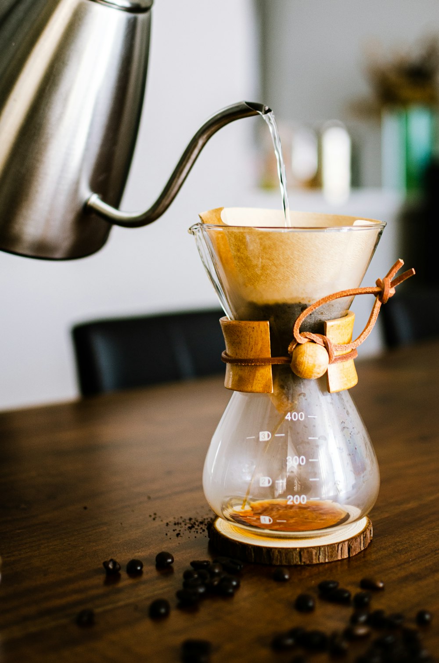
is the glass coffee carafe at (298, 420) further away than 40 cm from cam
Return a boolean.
true

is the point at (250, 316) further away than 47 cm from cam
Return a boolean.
true

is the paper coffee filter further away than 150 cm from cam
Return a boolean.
false

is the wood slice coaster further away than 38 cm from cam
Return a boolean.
true

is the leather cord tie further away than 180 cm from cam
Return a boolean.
false

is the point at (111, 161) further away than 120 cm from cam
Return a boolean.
false

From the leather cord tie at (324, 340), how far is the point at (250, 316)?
5.0 cm

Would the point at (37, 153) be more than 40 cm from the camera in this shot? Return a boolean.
true

